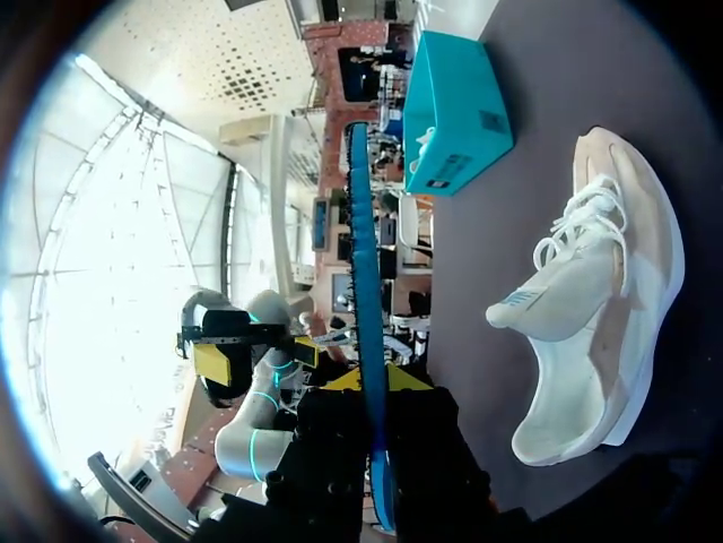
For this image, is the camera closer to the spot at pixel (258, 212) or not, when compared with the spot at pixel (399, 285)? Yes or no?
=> no
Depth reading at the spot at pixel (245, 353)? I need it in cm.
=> 23 cm
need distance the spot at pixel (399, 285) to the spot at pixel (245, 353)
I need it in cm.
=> 240 cm
